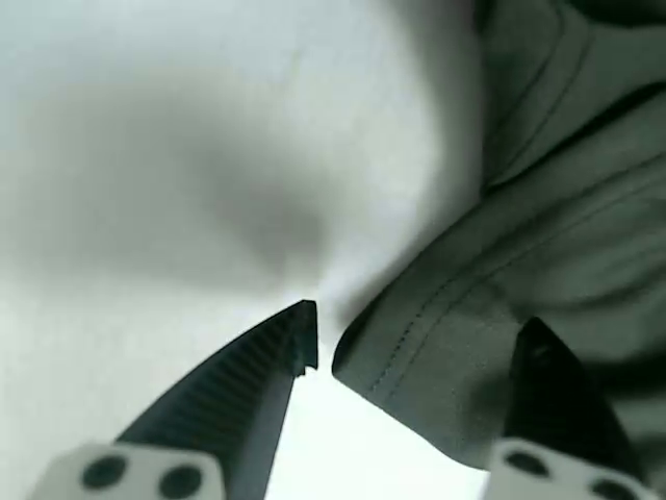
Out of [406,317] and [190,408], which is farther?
[406,317]

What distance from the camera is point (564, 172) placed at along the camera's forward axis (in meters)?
0.120

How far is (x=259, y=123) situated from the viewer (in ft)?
0.379

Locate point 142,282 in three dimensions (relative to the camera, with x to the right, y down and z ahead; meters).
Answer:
(-0.054, 0.009, 0.128)

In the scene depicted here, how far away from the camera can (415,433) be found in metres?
0.149

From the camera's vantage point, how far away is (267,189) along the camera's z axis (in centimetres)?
12.1

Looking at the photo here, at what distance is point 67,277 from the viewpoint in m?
0.126

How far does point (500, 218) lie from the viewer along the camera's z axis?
0.408 ft

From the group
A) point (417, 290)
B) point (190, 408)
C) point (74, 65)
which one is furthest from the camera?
point (417, 290)

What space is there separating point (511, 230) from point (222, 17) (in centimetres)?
8.9

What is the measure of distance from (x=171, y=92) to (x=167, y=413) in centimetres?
7.3

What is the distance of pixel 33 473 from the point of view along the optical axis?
145mm

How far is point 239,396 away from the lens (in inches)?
3.68

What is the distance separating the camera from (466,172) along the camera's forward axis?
124 millimetres

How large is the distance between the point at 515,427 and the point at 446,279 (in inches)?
2.05

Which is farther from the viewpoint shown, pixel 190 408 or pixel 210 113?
pixel 210 113

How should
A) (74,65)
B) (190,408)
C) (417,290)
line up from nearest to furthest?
(190,408) → (74,65) → (417,290)

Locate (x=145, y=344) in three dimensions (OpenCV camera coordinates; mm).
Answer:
(-56, 27, 134)

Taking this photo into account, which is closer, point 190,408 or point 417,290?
point 190,408

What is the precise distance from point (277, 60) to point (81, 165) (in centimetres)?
5.5

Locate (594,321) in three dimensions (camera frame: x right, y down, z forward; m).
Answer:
(0.074, 0.021, 0.139)

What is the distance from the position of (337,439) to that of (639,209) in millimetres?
110

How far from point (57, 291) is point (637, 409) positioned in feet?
0.576
